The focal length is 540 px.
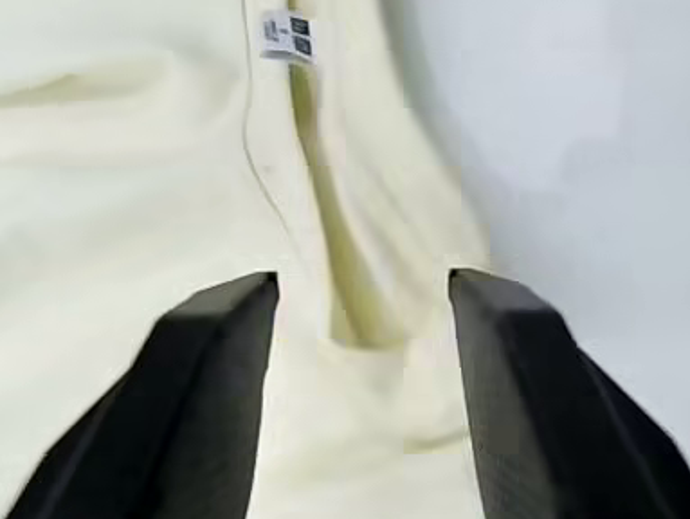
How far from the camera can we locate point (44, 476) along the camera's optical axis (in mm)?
63

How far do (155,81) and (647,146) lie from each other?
14.2cm

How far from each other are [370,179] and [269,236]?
3.5cm

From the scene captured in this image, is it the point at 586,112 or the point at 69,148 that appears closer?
the point at 586,112

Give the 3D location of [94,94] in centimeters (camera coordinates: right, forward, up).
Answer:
(-8.0, 18.9, 5.3)

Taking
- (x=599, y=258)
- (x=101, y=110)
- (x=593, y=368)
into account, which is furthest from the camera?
(x=101, y=110)

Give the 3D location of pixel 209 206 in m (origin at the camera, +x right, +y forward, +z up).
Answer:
(-0.040, 0.168, 0.016)

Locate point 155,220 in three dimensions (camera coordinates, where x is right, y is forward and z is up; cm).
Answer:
(-5.8, 17.8, 1.2)

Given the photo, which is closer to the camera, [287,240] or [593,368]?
[593,368]

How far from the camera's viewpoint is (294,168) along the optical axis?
149 millimetres

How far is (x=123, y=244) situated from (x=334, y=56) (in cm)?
9.2

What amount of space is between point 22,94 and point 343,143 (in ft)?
0.42

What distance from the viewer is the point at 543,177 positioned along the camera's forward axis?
0.14 meters

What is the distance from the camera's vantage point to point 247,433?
0.273ft

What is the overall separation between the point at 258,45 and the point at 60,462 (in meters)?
0.12

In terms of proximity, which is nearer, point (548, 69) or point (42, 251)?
point (548, 69)

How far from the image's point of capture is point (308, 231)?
0.485 feet

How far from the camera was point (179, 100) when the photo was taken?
171mm

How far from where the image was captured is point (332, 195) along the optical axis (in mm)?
145

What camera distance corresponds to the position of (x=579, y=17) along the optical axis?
5.41 inches

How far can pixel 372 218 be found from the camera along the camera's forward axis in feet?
0.46

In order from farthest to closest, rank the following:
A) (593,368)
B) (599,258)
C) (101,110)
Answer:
(101,110) > (599,258) > (593,368)

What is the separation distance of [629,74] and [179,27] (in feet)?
0.43
